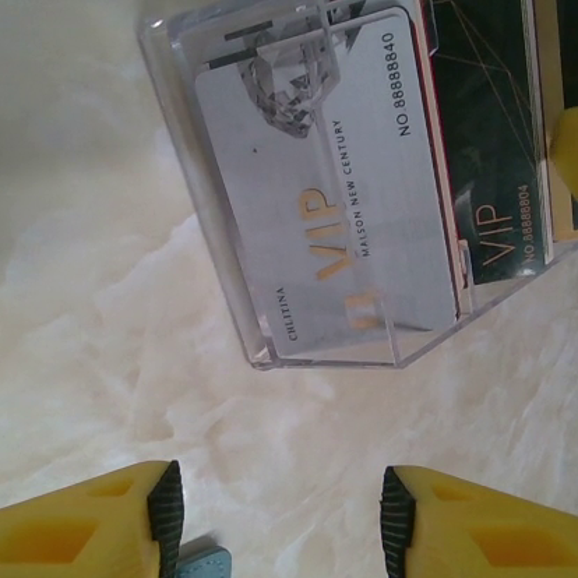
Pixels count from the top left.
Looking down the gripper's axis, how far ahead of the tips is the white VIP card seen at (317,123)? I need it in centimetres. approximately 7.6cm
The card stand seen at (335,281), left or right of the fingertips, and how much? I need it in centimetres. right: 1.5cm
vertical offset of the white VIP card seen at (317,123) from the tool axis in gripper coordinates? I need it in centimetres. up: 4.8cm
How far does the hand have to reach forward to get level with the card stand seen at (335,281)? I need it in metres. approximately 0.075m
